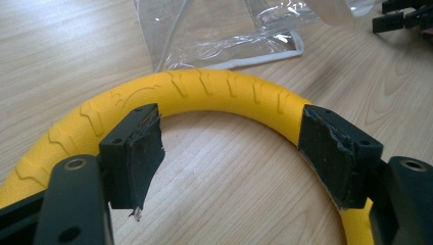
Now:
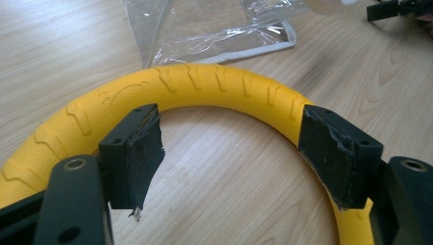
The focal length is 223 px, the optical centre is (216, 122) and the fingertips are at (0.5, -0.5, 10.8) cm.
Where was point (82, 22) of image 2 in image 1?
[94, 25]
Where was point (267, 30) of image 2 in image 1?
[275, 38]
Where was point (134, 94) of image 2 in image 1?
[146, 97]
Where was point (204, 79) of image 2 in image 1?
[216, 84]
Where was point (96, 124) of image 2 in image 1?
[109, 125]
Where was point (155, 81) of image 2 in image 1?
[168, 84]
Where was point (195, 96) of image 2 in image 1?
[206, 101]
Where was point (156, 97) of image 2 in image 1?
[168, 101]
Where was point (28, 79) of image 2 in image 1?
[39, 79]
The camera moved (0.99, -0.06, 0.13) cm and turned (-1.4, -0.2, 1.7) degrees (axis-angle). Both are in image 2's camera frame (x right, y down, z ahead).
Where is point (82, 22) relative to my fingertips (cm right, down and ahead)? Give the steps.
Same point in image 1: (94, 25)
Lens distortion: small
Without the rotation = (94, 25) rotated by (1.4, 0.2, -1.7) degrees = (91, 22)
Shift in x = 91 - 82 = 9 px, too small to triangulate
Depth by eye ≈ 26.6 cm
Right of the camera ≈ -16.3 cm
Down from the camera ≈ -12.1 cm
From the fingertips = (right, down, depth) - fingertips = (-16.3, -12.1, 26.6) - (0.5, -0.5, 10.8) = (-16.8, -11.6, 15.8) cm
Is that point where the fingertips would close? no
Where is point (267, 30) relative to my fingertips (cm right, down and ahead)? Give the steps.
Same point in image 1: (275, 38)
Lens distortion: small
Without the rotation = (275, 38) rotated by (1.4, 0.2, -1.7) degrees = (274, 30)
Shift in x = 274 - 267 = 7 px, too small to triangulate
Depth by eye ≈ 31.2 cm
Right of the camera ≈ 7.1 cm
Down from the camera ≈ -13.1 cm
From the fingertips = (right, down, depth) - fingertips = (7.1, -13.1, 31.2) - (0.5, -0.5, 10.8) = (6.6, -12.6, 20.4) cm
Is that point where the fingertips would close? no
